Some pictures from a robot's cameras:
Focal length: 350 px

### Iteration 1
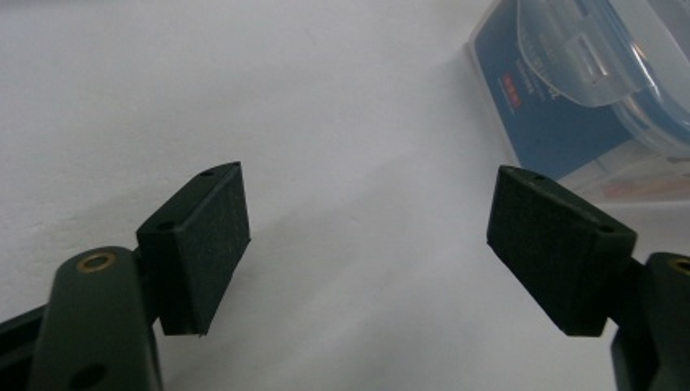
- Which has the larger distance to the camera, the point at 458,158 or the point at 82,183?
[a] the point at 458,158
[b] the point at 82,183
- [a]
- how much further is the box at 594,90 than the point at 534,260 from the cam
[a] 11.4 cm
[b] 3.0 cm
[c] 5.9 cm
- [c]
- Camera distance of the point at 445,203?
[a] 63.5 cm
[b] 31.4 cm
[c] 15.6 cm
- [c]
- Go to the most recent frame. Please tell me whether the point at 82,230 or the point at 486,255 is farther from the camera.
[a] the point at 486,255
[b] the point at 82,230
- [a]

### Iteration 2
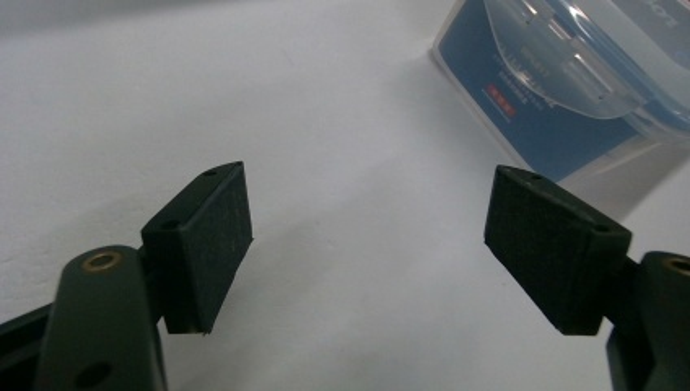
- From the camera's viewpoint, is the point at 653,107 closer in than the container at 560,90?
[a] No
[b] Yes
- [b]
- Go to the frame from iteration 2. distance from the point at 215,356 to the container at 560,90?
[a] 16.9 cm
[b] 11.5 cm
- [a]
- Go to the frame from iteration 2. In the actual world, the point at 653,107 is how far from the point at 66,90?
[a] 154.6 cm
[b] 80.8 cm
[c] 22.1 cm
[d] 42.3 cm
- [c]
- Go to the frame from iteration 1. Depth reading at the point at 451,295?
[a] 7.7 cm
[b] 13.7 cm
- [b]
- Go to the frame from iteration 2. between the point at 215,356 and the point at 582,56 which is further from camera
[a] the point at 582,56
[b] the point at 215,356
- [a]
